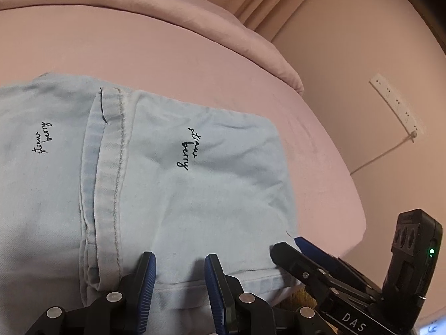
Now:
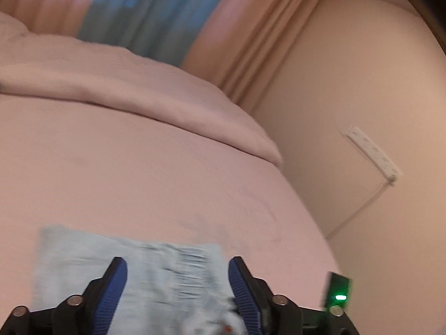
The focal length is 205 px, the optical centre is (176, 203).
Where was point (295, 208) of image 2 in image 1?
[322, 132]
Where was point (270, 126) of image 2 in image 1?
[289, 61]
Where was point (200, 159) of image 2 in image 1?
[222, 56]
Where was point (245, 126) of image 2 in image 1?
[268, 45]
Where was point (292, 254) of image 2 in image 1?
[327, 170]
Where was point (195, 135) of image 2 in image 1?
[215, 41]
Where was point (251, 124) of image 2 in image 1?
[274, 46]
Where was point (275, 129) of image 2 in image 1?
[295, 65]
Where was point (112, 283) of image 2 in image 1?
on the gripper
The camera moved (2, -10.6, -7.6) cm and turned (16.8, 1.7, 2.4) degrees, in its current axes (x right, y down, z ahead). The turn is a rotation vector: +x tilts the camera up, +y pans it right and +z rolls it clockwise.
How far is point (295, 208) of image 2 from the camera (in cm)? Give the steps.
Match in image 1: (322, 132)
Lens distortion: too large to triangulate
Depth: about 63.6 cm
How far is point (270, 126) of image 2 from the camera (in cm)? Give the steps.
Match in image 1: (289, 61)
Lens distortion: too large to triangulate
Depth: about 141.0 cm
